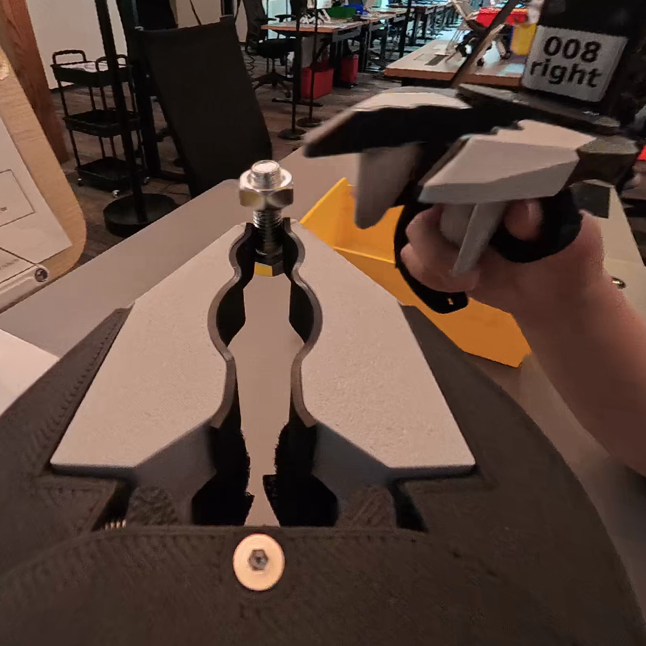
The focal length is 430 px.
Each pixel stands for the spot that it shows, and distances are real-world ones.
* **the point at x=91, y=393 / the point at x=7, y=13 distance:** 123.6 in
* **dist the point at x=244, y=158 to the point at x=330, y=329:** 46.0 in
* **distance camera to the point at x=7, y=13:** 77.9 in
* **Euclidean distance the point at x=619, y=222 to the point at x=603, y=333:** 30.1 in
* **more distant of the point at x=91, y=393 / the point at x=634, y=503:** The point at x=634, y=503
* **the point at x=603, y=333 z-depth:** 11.4 in
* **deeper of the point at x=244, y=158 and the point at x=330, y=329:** The point at x=244, y=158
